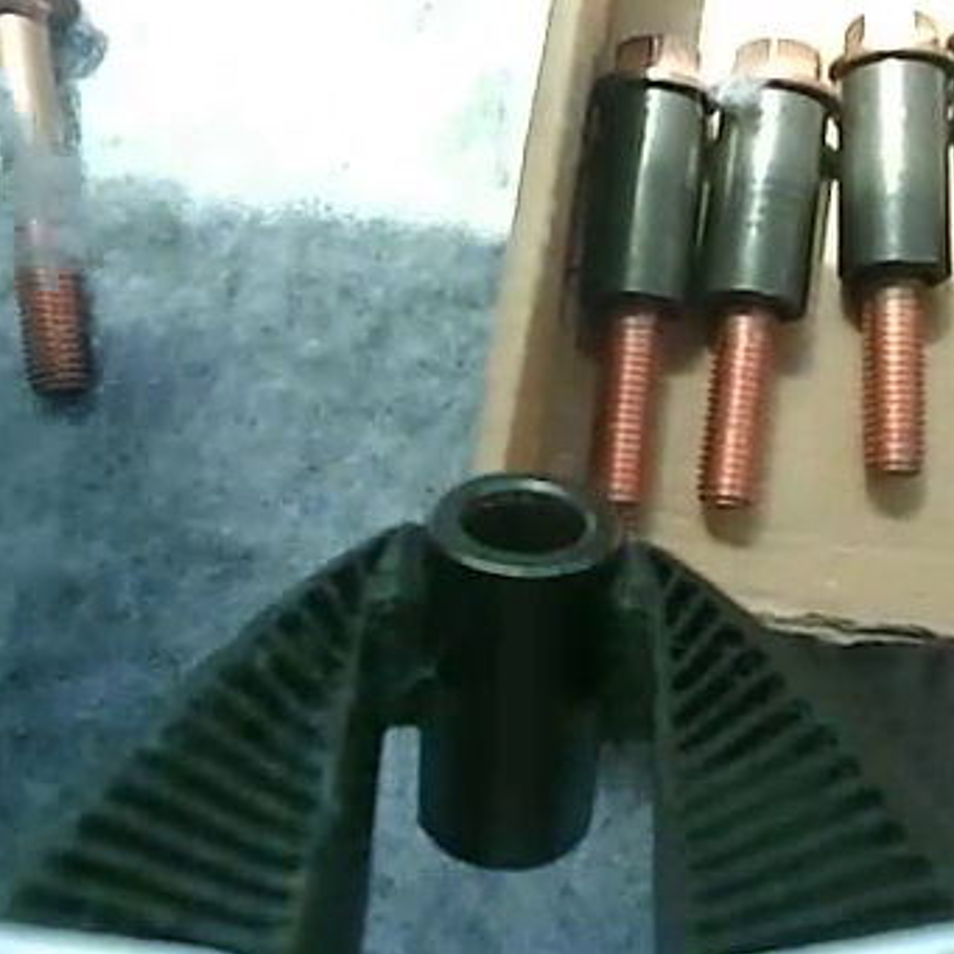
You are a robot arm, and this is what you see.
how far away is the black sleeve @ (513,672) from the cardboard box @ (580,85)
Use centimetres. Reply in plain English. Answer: The distance separating the cardboard box @ (580,85) and the black sleeve @ (513,672) is roughly 9.4 centimetres.
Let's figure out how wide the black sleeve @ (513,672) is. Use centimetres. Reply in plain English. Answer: The black sleeve @ (513,672) is roughly 1.5 centimetres across.
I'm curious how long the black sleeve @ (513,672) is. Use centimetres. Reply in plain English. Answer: At its longest, the black sleeve @ (513,672) measures roughly 3.6 centimetres.
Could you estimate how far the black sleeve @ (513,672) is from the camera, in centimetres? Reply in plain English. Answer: The estimated depth of the black sleeve @ (513,672) from the camera is 11.2 centimetres.
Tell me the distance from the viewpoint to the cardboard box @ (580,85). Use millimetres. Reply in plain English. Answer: The distance between the lens and the cardboard box @ (580,85) is 180 millimetres.
